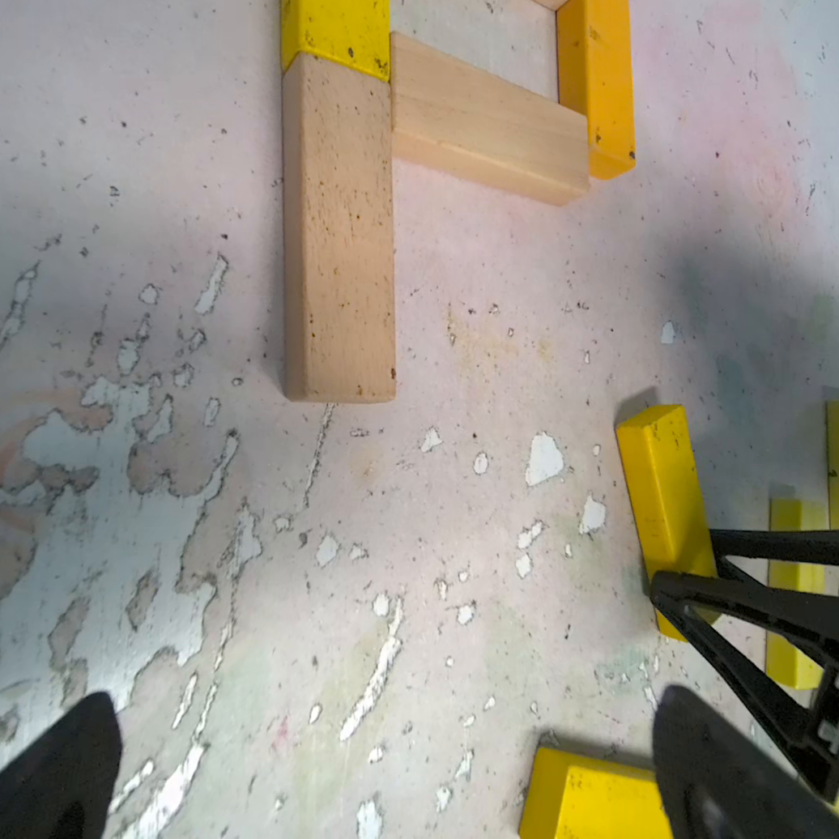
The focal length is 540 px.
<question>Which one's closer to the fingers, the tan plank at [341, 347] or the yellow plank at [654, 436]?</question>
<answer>tan plank</answer>
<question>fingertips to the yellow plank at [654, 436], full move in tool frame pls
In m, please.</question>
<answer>right: 0.109; down: 0.028; forward: 0.126</answer>
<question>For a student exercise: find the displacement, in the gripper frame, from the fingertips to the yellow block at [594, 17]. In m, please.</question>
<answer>right: 0.082; up: 0.113; forward: 0.191</answer>
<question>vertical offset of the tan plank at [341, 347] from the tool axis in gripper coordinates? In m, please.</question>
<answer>up: 0.030</answer>
